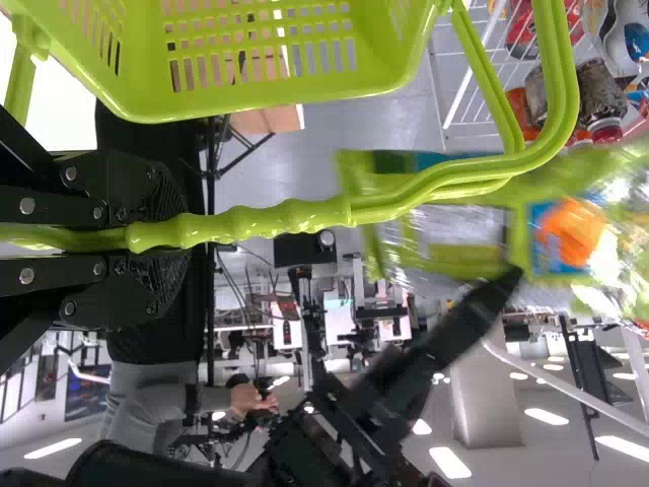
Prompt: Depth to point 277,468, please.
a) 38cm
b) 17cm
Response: a

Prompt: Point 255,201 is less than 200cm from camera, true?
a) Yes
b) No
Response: b

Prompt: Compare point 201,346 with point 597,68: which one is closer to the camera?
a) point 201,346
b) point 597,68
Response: b

